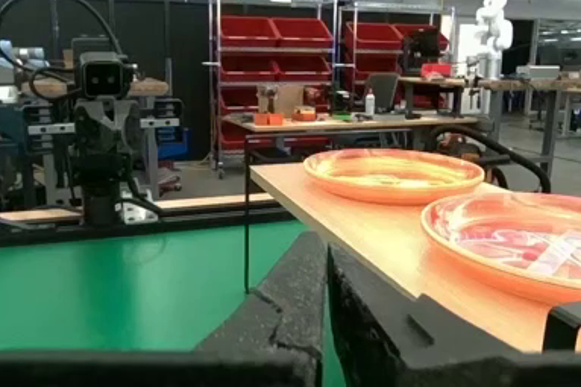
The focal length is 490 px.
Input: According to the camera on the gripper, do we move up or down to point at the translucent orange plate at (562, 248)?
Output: down
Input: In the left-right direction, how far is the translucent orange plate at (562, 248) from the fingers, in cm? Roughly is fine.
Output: right by 15 cm
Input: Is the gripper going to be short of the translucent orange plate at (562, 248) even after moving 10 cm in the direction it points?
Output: yes
